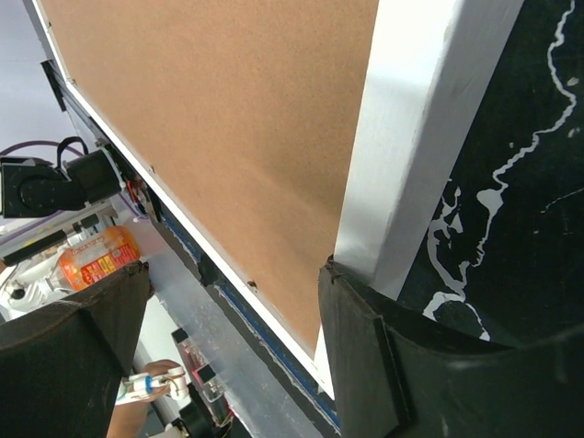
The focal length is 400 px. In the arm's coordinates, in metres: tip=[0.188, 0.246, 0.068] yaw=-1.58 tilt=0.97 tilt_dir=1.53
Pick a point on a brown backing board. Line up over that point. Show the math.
Brown backing board: at (223, 78)
Going straight down, the gripper lands at: (309, 224)
Offset right in the image ≈ -0.059 m
Offset up in the image ≈ 0.038 m
Image right, in the arm's axes = (cos(yaw), sin(yaw)) = (cos(-1.58), sin(-1.58)) = (-0.009, -1.000)
Image up, in the arm's axes = (-sin(yaw), cos(yaw)) = (1.000, -0.009)
Move = offset right · image right + offset up · image up = -0.059 · (-0.009, -1.000) + 0.038 · (1.000, -0.009) = (0.039, 0.059) m
Goal = tip + move = (0.188, 0.246) + (0.039, 0.059) = (0.227, 0.305) m
Length of the move = √(0.039² + 0.059²) = 0.071 m
Lined up already (within 0.02 m)? 0.071 ≥ 0.02, so no
